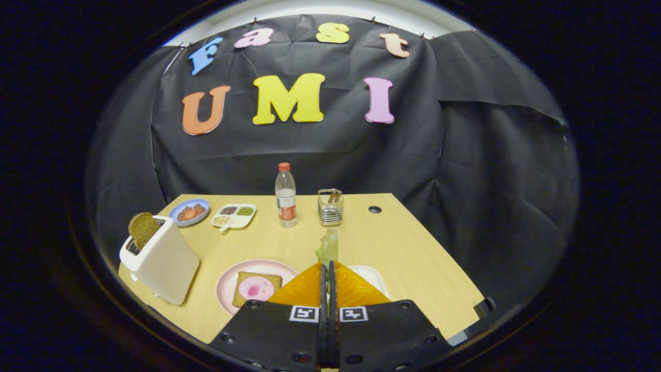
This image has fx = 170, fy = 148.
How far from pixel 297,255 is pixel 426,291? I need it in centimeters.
roughly 35.6 centimeters
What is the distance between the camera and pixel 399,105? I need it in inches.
roughly 30.1 inches
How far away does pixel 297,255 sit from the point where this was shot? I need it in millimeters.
roughly 410 millimeters
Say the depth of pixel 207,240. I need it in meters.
roughly 0.391 meters
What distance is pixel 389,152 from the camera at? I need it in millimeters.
roughly 884 millimeters
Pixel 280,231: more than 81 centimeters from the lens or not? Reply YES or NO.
NO
